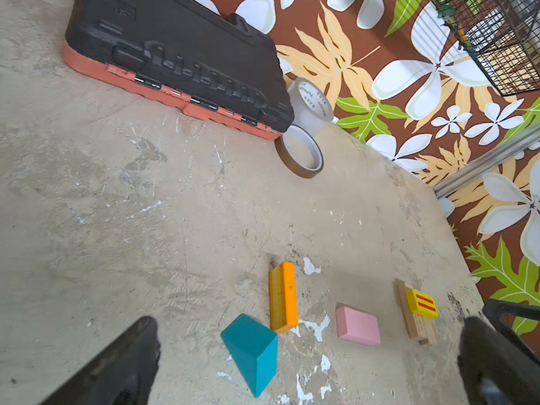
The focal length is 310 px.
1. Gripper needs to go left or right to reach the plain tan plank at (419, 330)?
Right
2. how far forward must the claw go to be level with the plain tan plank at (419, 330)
About 23.5 centimetres
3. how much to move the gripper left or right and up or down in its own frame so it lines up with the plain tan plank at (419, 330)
16.6 centimetres right and 32.1 centimetres down
